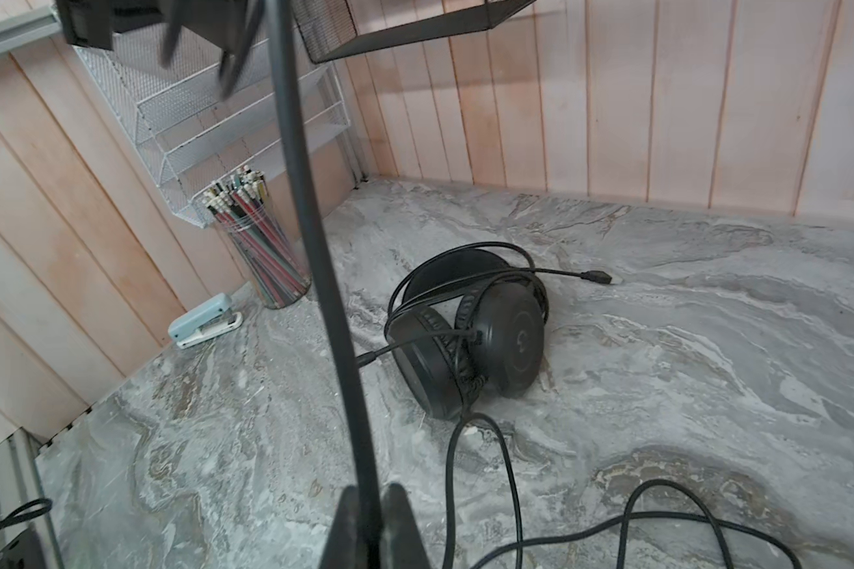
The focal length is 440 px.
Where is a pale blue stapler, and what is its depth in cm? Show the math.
Location: (206, 320)
Opposite edges: (172, 342), (232, 308)
Apparent size = sqrt((232 - 172)**2 + (342 - 308)**2) = 69 px
Real size ~ 10.5 cm
Distance = focal length * real size / apparent size = 440 * 10.5 / 69 = 67.0 cm
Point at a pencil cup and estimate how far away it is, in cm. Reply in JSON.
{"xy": [263, 255], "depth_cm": 62.2}
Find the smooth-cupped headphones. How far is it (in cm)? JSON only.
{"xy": [473, 336], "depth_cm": 36.6}
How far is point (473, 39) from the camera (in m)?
0.654
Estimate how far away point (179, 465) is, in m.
0.491
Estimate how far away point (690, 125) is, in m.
0.520
